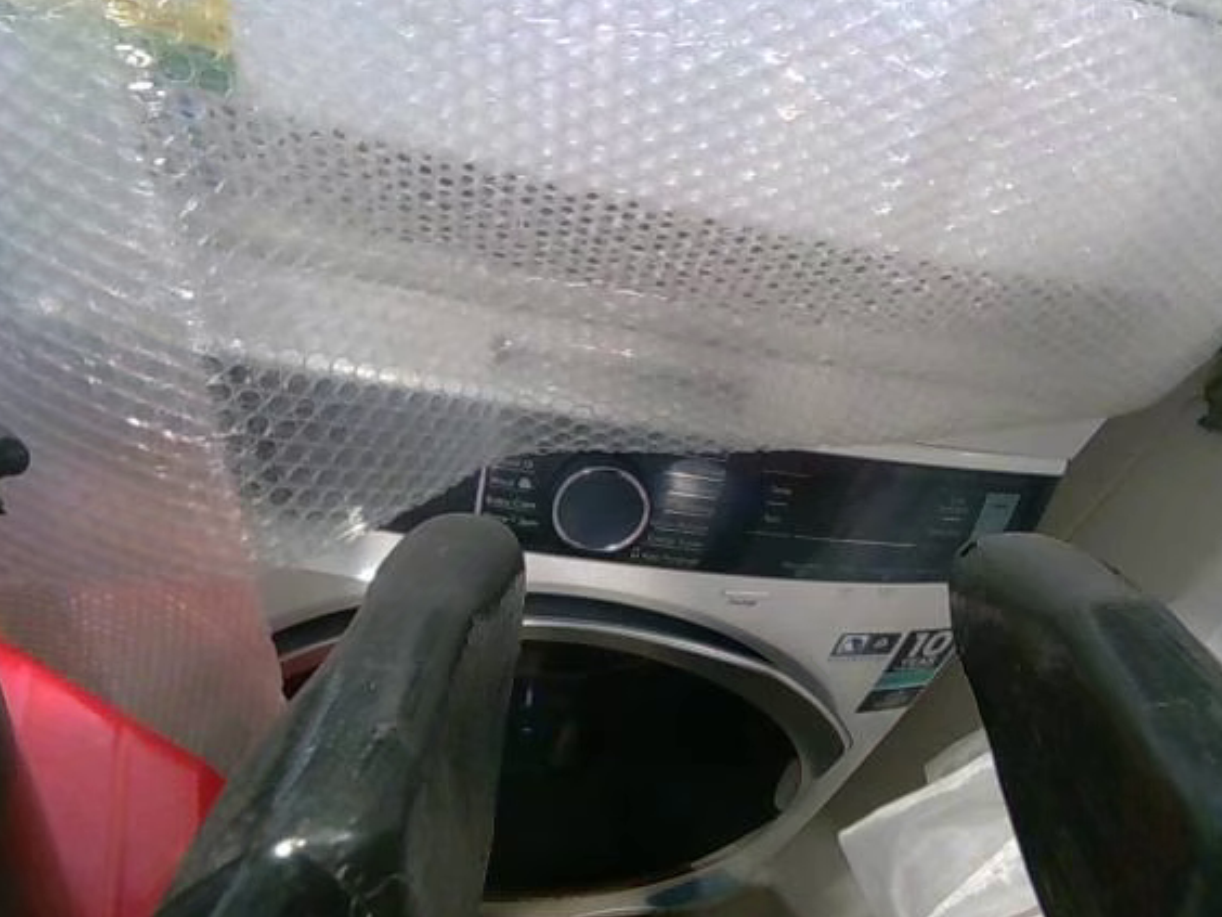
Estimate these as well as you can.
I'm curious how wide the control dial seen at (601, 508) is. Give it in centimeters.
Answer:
approx. 5 centimetres
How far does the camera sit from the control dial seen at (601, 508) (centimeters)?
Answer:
approx. 46 centimetres
